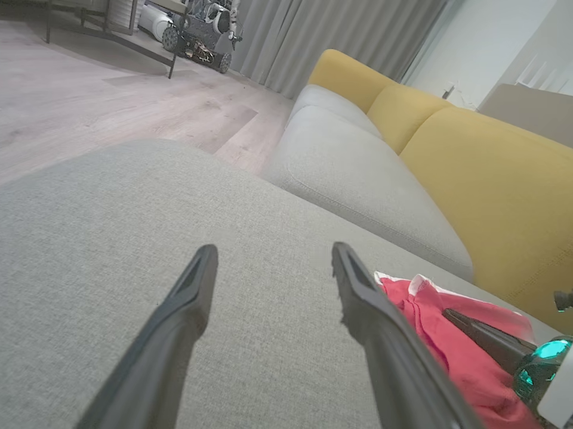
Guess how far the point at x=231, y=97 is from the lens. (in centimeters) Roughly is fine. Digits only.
237
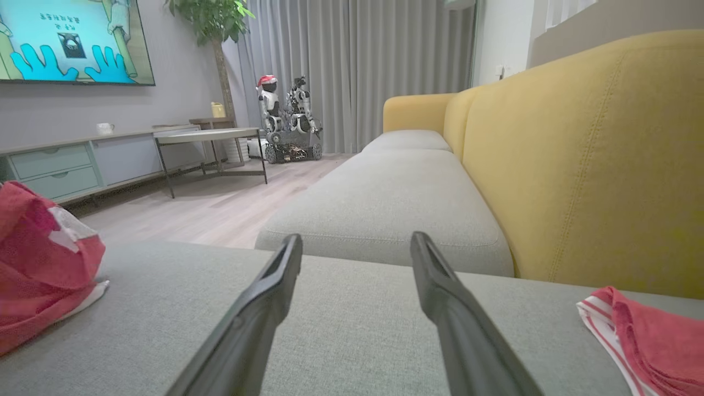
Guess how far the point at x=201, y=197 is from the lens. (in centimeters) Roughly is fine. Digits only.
202
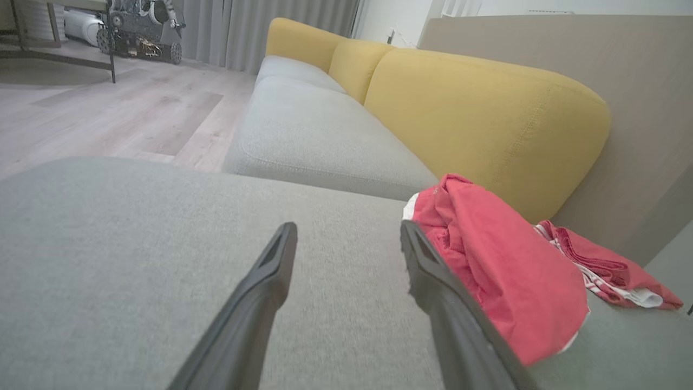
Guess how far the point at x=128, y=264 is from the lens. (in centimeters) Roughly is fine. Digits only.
21
